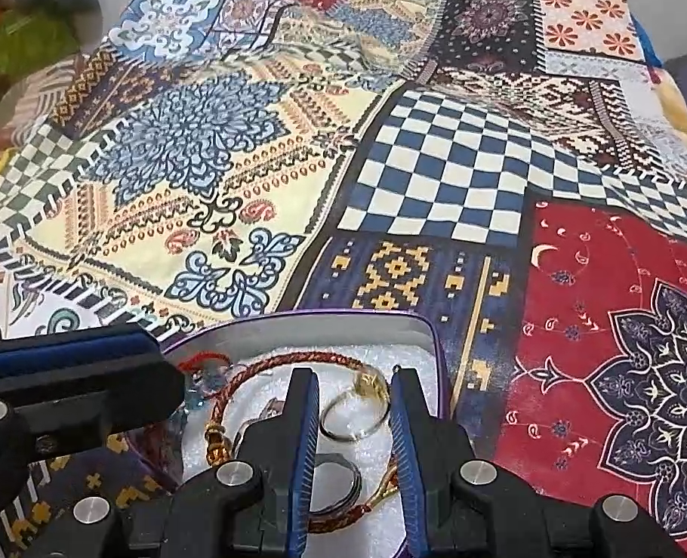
The distance between the camera and the point at (378, 417) comes out to 0.132 metres.
The point at (660, 104) is more remote from the camera than the purple-rimmed white tray located at (429, 337) by 0.252 metres.
The depth of the stone located at (368, 387) is 0.137 metres.
From the purple-rimmed white tray located at (429, 337) to the point at (378, 417) it is 0.028 metres.
The point at (344, 104) appears at a camera distance of 0.268 metres.
Straight-line distance, the stone located at (368, 387) to the point at (660, 104): 0.472 metres.
